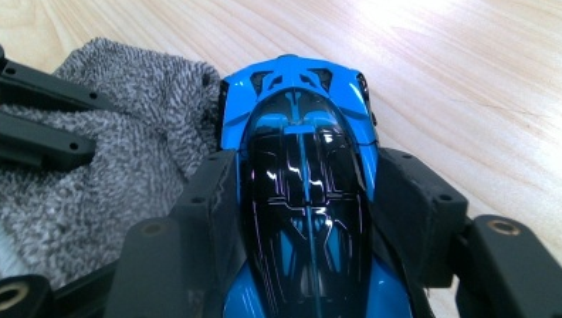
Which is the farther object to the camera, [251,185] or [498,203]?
[498,203]

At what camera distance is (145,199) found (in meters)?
0.111

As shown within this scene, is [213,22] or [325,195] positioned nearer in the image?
[325,195]

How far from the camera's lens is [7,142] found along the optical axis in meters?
0.105

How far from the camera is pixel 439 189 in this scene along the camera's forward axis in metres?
0.070

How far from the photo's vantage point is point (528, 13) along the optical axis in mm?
194

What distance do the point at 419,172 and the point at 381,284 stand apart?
0.098 ft

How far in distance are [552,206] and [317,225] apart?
11.4 cm

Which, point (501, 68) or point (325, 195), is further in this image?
point (501, 68)

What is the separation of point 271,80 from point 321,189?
70 millimetres

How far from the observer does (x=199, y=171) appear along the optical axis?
83 mm

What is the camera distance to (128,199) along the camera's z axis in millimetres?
109

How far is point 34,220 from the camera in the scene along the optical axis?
3.99 inches

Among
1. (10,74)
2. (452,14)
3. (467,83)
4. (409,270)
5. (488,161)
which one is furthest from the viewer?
(452,14)

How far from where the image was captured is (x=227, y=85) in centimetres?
13.7

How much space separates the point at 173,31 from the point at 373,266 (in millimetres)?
187

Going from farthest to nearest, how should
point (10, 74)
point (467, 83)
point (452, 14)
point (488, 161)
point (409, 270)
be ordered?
1. point (452, 14)
2. point (467, 83)
3. point (488, 161)
4. point (10, 74)
5. point (409, 270)

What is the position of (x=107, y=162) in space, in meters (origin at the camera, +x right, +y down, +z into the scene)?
(-0.064, 0.001, 0.113)

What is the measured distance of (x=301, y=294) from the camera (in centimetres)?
7.5

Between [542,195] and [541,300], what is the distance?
110 mm

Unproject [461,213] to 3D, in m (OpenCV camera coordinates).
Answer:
(0.039, 0.012, 0.066)

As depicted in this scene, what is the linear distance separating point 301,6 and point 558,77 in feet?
0.504

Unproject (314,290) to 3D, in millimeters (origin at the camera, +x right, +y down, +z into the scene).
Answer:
(8, 32, 75)
